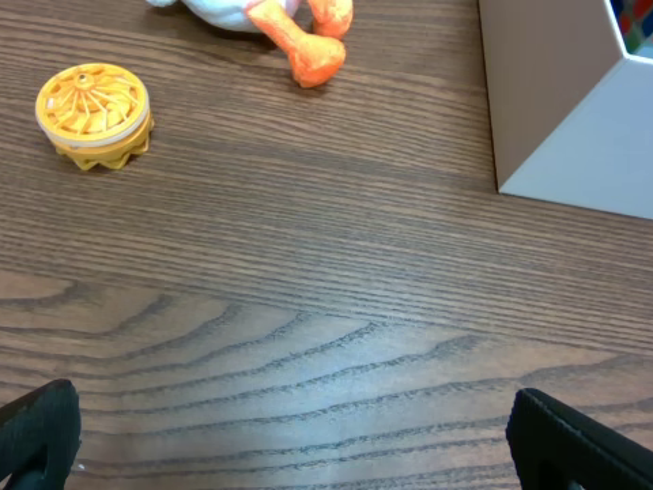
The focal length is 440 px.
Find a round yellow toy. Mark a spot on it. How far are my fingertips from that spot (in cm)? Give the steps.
Where the fingertips would meet: pixel (293, 402), depth ≈ 9.5 cm
Round yellow toy: pixel (94, 116), depth ≈ 20.2 cm
Forward = object depth − fingertip depth = 20.2 − 9.5 = 10.7 cm
Right of the fingertips ≈ -9.2 cm
Down from the fingertips ≈ -9.3 cm
Straight-line distance = √(forward² + right² + down²) = √(10.7² + (-9.2)² + (-9.3)²) = 16.9 cm
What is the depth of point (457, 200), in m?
0.24
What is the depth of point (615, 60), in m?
0.17
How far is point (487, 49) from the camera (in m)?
0.29
